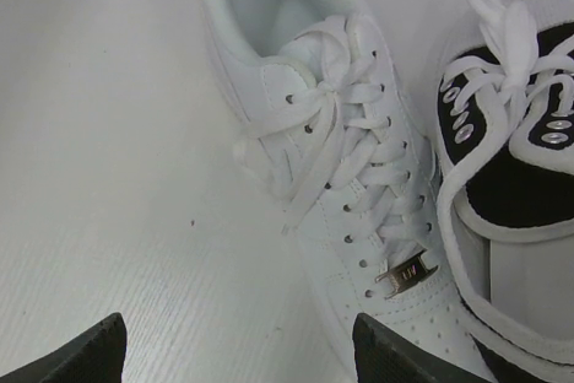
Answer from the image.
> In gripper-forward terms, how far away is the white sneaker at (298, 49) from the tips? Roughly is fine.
Approx. 11 centimetres.
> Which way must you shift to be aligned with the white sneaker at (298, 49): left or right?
Right.
